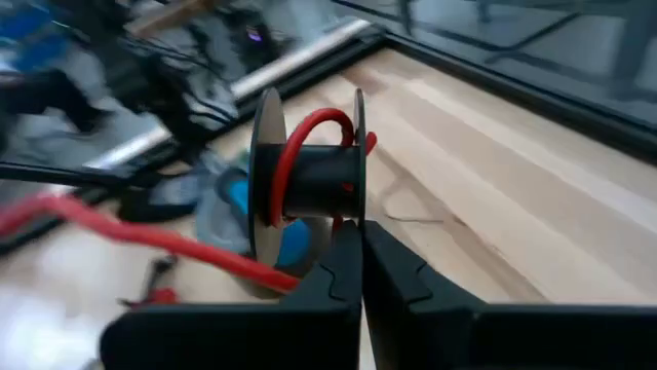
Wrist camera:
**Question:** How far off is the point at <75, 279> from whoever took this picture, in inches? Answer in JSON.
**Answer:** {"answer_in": 16.5}

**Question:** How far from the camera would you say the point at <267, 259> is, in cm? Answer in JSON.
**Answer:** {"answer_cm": 11.9}

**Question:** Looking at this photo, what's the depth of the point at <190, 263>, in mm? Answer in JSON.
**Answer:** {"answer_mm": 362}

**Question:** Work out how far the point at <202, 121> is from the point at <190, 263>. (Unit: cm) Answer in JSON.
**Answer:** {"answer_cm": 25.6}

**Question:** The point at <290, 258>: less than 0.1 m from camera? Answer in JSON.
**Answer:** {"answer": false}

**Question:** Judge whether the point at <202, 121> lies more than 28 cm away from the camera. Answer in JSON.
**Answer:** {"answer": true}

